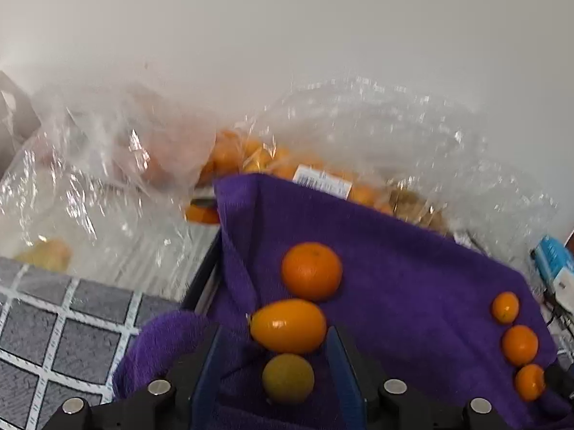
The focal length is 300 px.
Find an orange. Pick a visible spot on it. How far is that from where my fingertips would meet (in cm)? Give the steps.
Where the fingertips would meet: pixel (276, 332), depth ≈ 13.1 cm
Orange: pixel (312, 269), depth ≈ 18.8 cm
Forward = object depth − fingertip depth = 18.8 − 13.1 = 5.7 cm
Right of the fingertips ≈ 2.3 cm
Down from the fingertips ≈ -2.5 cm
Total distance = √(forward² + right² + down²) = √(5.7² + 2.3² + (-2.5)²) = 6.6 cm
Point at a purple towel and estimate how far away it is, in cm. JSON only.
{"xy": [414, 297], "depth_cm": 23.1}
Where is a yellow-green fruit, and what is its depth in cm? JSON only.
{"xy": [287, 376], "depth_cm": 12.9}
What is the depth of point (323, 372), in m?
0.16
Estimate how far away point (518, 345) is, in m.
0.19
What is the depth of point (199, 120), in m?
0.27
